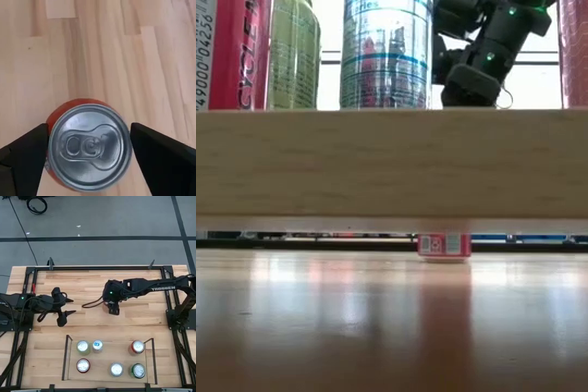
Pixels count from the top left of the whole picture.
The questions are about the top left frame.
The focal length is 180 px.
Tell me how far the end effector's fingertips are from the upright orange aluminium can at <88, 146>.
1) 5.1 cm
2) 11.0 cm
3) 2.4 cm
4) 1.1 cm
4)
